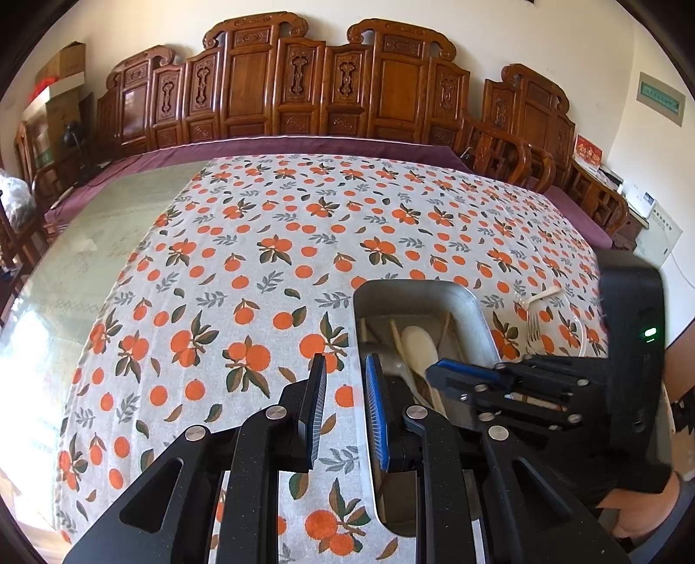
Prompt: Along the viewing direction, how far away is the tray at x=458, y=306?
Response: 26.1 centimetres

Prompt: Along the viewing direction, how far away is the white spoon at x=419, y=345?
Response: 24.0 centimetres

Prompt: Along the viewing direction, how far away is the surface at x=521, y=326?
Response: 29.0 centimetres

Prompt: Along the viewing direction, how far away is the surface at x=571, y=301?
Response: 33.4 centimetres

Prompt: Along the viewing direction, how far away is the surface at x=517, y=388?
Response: 14.6 centimetres

